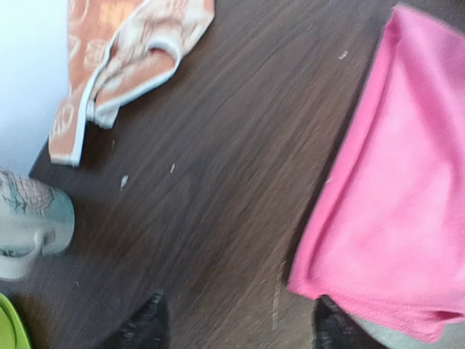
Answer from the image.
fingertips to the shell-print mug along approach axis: 8 cm
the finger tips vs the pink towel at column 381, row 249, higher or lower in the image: lower
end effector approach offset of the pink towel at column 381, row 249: 6 cm
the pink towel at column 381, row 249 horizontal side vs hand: right
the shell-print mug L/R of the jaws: left
